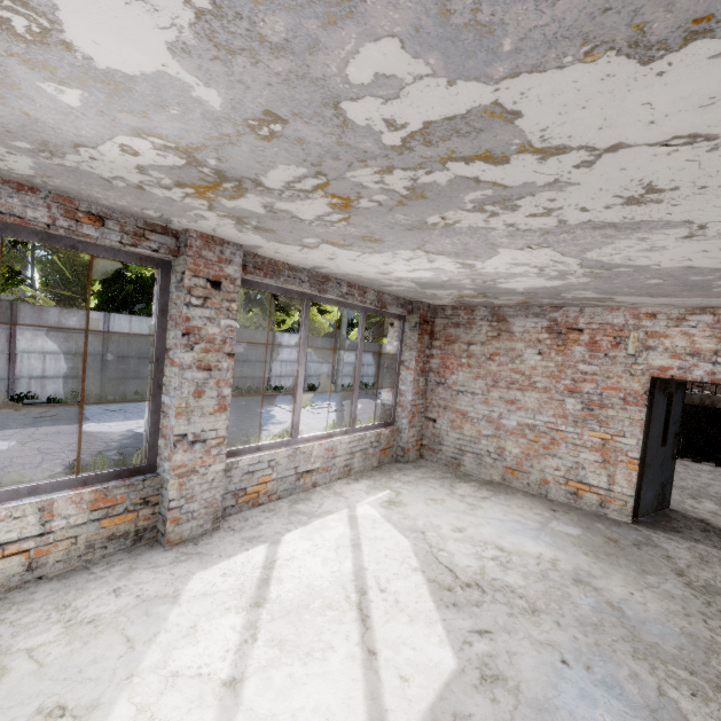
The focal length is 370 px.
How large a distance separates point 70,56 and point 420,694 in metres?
3.78

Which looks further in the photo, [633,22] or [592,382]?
[592,382]

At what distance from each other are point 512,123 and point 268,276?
3.53 m

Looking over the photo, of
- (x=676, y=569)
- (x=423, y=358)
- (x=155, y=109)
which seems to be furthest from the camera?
(x=423, y=358)

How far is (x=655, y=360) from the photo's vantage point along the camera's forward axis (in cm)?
529

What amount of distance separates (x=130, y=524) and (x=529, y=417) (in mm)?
5896

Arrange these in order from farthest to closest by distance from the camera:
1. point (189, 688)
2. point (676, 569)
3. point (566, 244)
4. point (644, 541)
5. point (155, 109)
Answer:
point (644, 541) > point (676, 569) > point (566, 244) > point (189, 688) > point (155, 109)

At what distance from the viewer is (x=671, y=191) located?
1.92 meters

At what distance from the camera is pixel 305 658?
2.59 meters

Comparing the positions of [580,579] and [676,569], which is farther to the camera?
[676,569]

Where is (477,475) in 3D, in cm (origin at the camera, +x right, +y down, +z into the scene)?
(221, 216, 688)

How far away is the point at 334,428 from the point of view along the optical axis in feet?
46.0

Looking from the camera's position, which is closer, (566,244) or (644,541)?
(566,244)

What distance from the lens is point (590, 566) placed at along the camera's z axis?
13.5ft

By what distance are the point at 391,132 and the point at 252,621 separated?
345cm

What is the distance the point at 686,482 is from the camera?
7820mm

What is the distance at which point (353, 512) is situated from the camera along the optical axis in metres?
4.89

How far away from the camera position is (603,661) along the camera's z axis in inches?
110

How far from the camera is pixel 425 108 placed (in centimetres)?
146

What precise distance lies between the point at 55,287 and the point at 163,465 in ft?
55.7

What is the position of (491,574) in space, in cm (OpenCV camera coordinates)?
(136, 223, 379)

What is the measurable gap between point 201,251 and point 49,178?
1.23m

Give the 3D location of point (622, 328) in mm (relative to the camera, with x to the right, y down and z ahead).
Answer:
(3990, -488, 5539)
